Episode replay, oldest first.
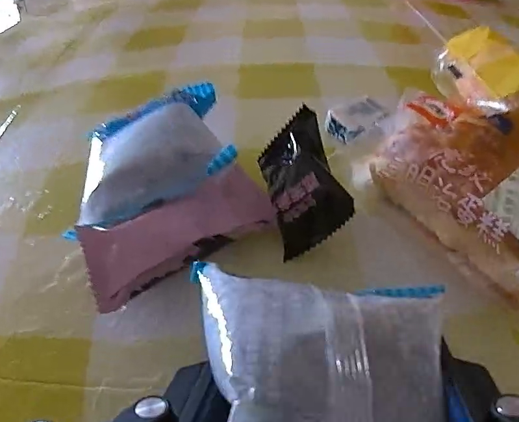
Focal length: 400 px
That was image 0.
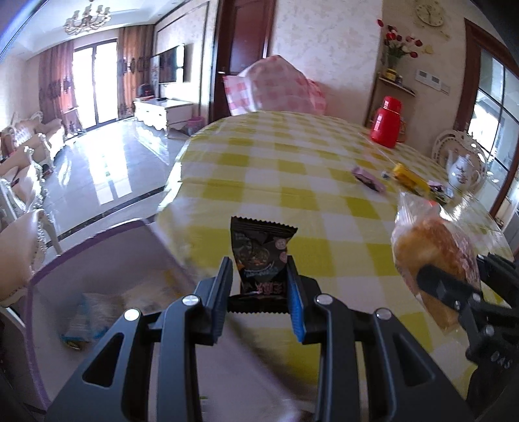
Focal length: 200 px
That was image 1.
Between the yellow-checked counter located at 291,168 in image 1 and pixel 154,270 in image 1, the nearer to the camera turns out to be pixel 154,270 in image 1.
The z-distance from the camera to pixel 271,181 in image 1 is 13.4 inches.
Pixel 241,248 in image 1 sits 4.2 inches from the camera.
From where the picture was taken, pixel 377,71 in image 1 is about 39.0 inches away.
